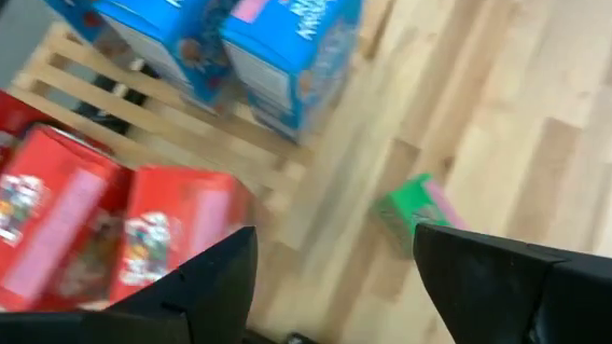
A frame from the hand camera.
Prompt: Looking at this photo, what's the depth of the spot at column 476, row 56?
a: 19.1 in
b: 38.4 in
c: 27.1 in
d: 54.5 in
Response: a

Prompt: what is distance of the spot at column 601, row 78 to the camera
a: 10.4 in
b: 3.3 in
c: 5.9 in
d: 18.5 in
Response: d

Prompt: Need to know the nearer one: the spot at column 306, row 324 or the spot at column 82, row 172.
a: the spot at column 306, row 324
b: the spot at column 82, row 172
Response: b

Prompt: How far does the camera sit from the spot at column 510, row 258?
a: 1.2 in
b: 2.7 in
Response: b

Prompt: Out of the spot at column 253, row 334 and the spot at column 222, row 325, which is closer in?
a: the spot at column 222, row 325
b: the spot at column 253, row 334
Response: a

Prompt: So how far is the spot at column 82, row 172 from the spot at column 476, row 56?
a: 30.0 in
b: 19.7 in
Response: b

